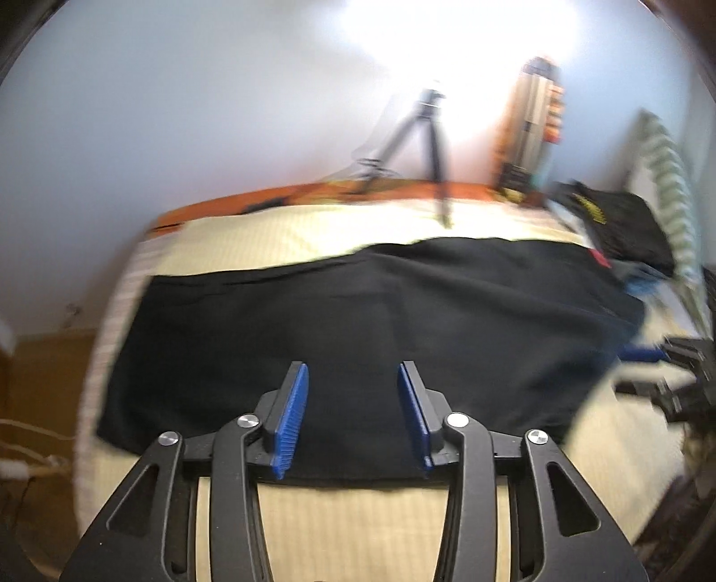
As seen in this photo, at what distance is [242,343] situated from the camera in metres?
0.212

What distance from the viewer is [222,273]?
263mm

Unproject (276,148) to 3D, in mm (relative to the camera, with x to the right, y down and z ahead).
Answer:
(-121, -232, 377)

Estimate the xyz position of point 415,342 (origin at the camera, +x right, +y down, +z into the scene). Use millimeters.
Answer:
(51, 39, 220)

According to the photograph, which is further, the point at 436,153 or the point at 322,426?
the point at 436,153

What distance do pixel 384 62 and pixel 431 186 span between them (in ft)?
0.701

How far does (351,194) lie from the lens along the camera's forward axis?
0.370 meters

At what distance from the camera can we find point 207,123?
31.3cm

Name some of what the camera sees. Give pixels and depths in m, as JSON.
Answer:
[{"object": "tripod", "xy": [435, 149], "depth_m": 0.309}, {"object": "black pants", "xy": [358, 323], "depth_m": 0.231}, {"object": "cream bed", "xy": [358, 528], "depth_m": 0.121}]

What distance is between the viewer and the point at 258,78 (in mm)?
280

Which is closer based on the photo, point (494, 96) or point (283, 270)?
point (283, 270)

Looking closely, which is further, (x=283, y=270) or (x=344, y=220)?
(x=344, y=220)

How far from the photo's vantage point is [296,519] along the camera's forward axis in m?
0.122

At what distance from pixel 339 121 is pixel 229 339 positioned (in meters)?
0.348

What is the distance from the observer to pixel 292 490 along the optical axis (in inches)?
5.52

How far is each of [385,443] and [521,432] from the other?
102 millimetres

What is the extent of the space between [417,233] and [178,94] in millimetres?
405

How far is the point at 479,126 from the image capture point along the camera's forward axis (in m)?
0.383
